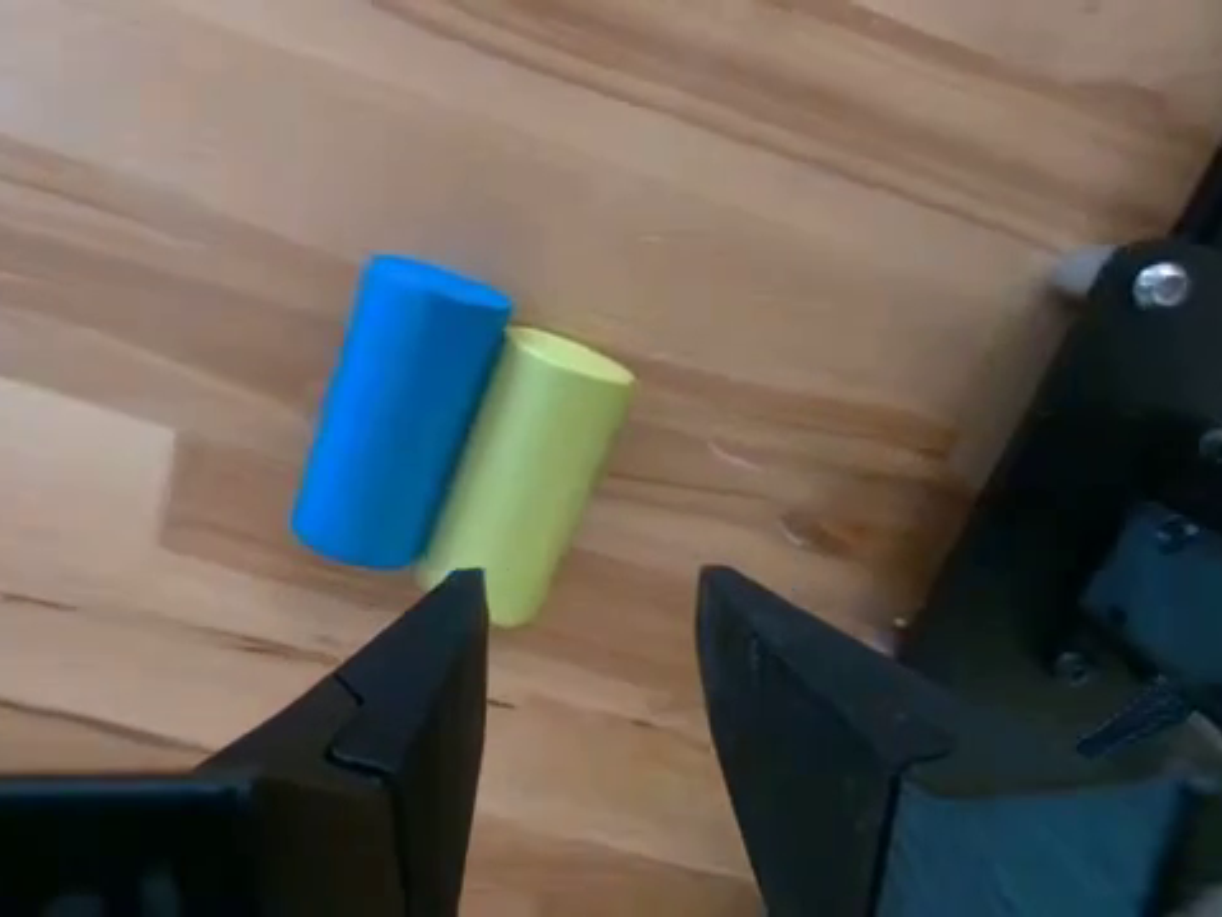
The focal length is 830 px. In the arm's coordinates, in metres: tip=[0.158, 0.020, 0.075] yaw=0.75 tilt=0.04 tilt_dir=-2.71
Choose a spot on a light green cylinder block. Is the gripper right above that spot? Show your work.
Light green cylinder block: pixel (528, 472)
Where the gripper would land: (585, 447)
Gap right in the picture ~ -0.011 m
Gap up in the picture ~ -0.005 m
Picture right, in the arm's axes = (cos(yaw), sin(yaw)) = (cos(0.75), sin(0.75)) = (0.732, 0.682)
Picture up, in the arm's axes = (-sin(yaw), cos(yaw)) = (-0.682, 0.732)
Move = gap right * picture right + gap up * picture up = -0.011 * (0.732, 0.682) + (-0.005) * (-0.682, 0.732) = (-0.005, -0.011) m
New position = tip + move = (0.158, 0.020) + (-0.005, -0.011) = (0.153, 0.009) m
Distance to move = sqrt((-0.005)**2 + (-0.011)**2) = 0.012 m
Lined up (within 0.02 m)? 0.012 < 0.02, so yes
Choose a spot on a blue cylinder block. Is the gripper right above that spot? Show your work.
Blue cylinder block: pixel (400, 406)
Where the gripper would land: (585, 447)
Gap right in the picture ~ -0.036 m
Gap up in the picture ~ 0.009 m
Picture right, in the arm's axes = (cos(yaw), sin(yaw)) = (cos(0.75), sin(0.75)) = (0.732, 0.682)
Picture up, in the arm's axes = (-sin(yaw), cos(yaw)) = (-0.682, 0.732)
Move = gap right * picture right + gap up * picture up = -0.036 * (0.732, 0.682) + 0.009 * (-0.682, 0.732) = (-0.032, -0.018) m
New position = tip + move = (0.158, 0.020) + (-0.032, -0.018) = (0.126, 0.002) m
Distance to move = sqrt((-0.032)**2 + (-0.018)**2) = 0.037 m
Lined up (within 0.02 m)? 0.037 >= 0.02, so no
